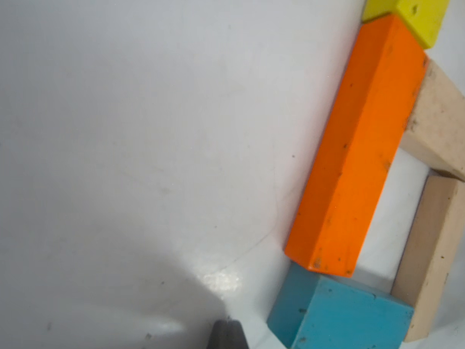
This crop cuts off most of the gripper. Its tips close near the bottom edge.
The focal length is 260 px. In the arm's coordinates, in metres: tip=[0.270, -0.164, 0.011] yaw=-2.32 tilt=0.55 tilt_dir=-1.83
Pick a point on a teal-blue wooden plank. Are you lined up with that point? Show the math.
Teal-blue wooden plank: pixel (339, 317)
Where the gripper would land: (224, 332)
Error right in the picture ≈ 0.045 m
Error up in the picture ≈ 0.001 m
Picture right, in the arm's axes = (cos(yaw), sin(yaw)) = (cos(-2.32), sin(-2.32)) = (-0.681, -0.732)
Picture up, in the arm's axes = (-sin(yaw), cos(yaw)) = (0.732, -0.681)
Move = error right * picture right + error up * picture up = 0.045 * (-0.681, -0.732) + 0.001 * (0.732, -0.681) = (-0.030, -0.034) m
Target = tip + move = (0.270, -0.164) + (-0.030, -0.034) = (0.240, -0.198) m
Length of the move = sqrt((-0.030)^2 + (-0.034)^2) = 0.045 m
Lined up (within 0.02 m)? 0.045 >= 0.02, so no
